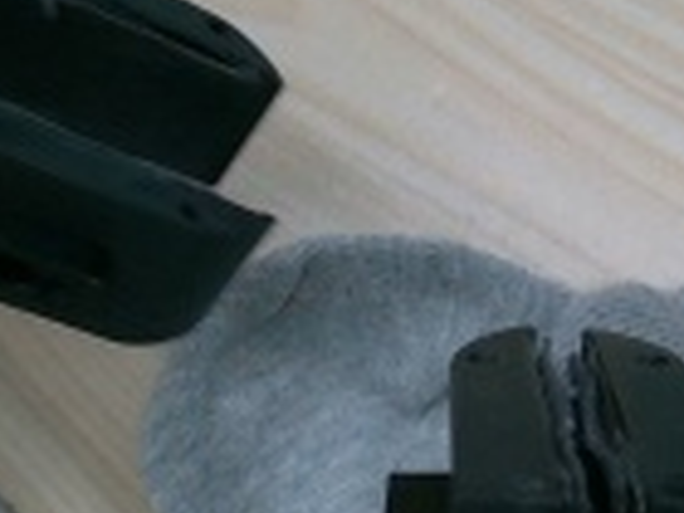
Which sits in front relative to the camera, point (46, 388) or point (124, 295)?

Point (124, 295) is closer.

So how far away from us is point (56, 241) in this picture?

Depth: 5.0 in.

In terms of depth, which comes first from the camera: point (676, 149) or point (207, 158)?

It's point (207, 158).

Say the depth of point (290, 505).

Close to 5.9 in.

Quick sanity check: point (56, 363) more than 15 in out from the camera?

no

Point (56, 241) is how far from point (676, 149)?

It's about 4.6 in.

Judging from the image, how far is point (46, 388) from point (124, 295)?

Approximately 2.4 in.

